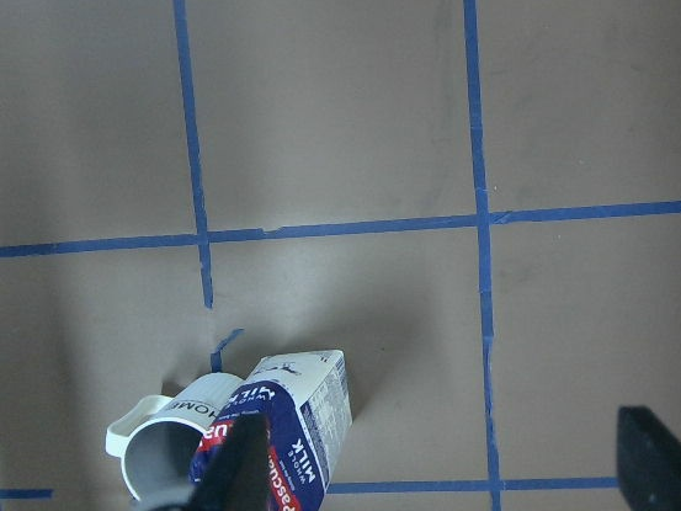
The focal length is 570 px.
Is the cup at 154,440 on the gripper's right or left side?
left
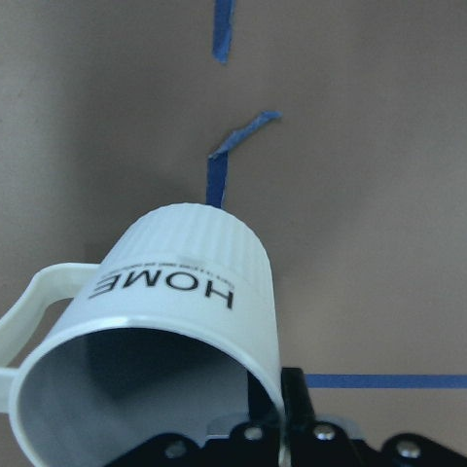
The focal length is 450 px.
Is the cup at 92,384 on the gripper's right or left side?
left
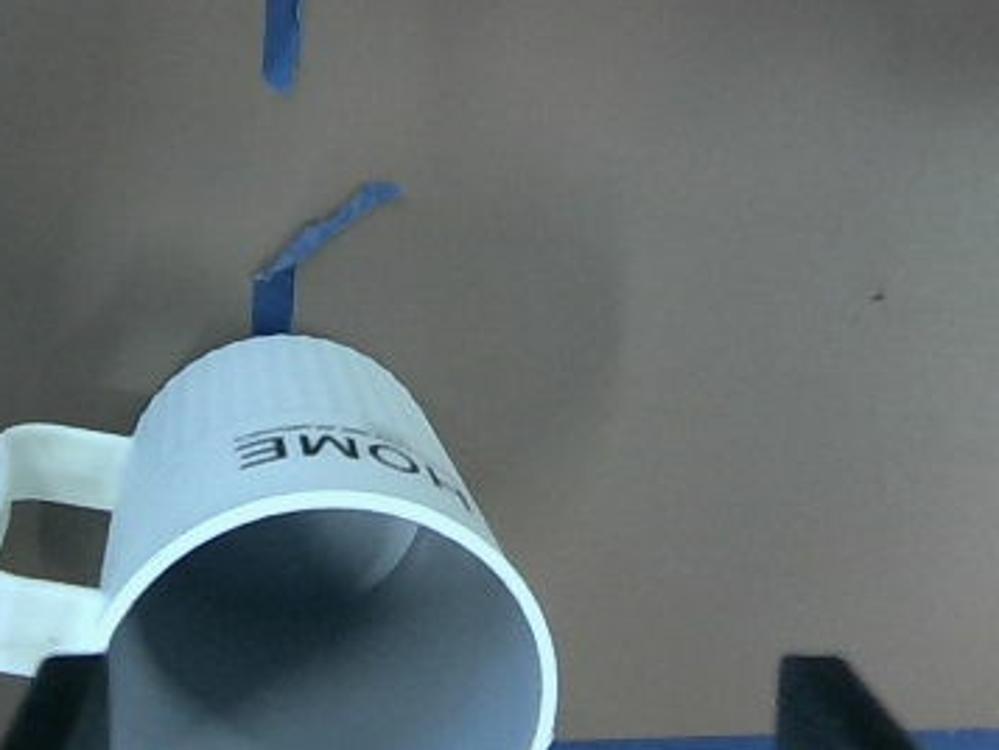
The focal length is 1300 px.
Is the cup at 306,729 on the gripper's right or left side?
left
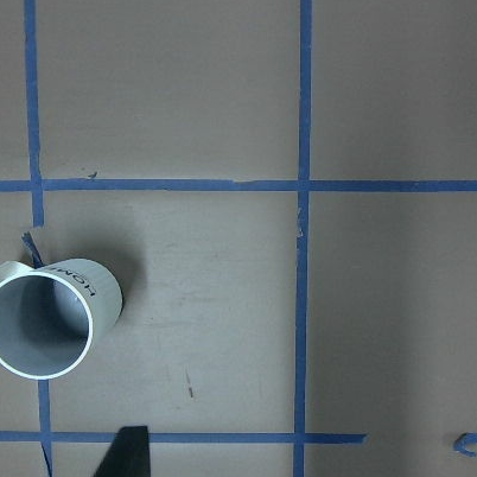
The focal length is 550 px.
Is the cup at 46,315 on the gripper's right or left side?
left
